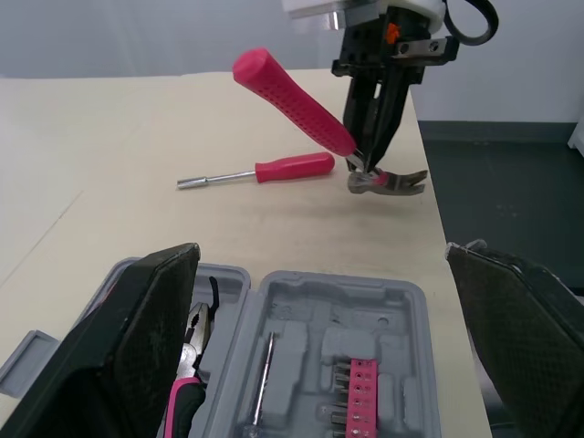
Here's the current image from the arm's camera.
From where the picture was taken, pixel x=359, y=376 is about 21.3 cm away.
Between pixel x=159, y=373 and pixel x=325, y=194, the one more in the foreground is pixel x=159, y=373.
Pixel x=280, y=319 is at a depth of 25.1 cm.
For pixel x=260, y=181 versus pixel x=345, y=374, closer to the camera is pixel x=345, y=374.
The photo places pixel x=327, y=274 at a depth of 26.9 cm.
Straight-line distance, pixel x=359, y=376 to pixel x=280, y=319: 6.5 cm.
